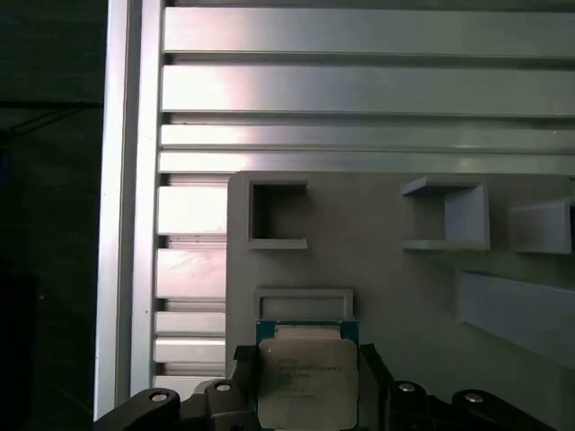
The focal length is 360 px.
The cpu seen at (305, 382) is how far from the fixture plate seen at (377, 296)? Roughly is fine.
Around 3 in.
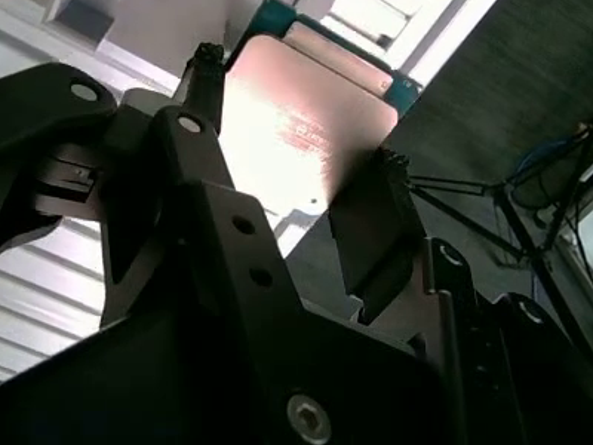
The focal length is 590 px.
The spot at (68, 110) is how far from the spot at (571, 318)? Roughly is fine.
Around 43 in.
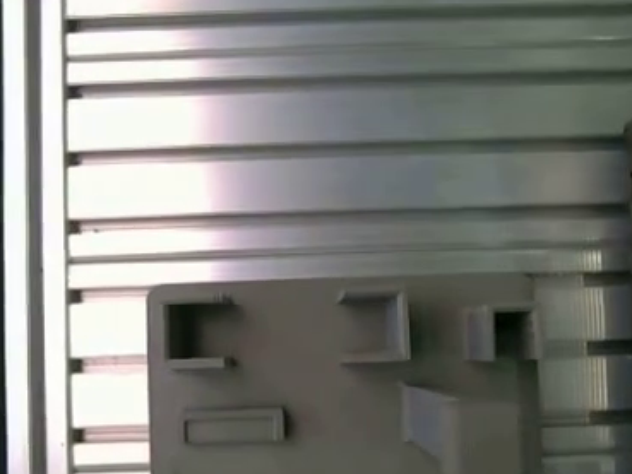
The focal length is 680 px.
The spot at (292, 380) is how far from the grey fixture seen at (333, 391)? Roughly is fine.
Around 1 in.
